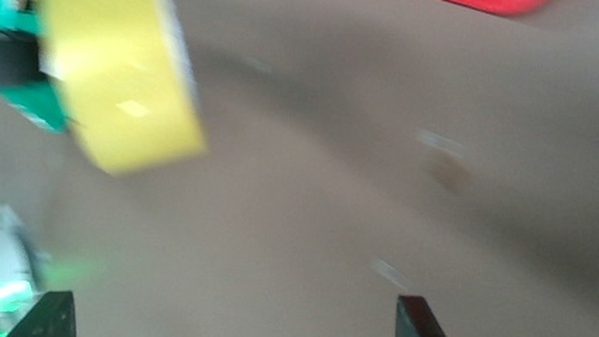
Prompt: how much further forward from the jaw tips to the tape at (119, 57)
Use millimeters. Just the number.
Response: 86

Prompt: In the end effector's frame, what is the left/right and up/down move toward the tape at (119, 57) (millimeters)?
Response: 58 left / 73 up

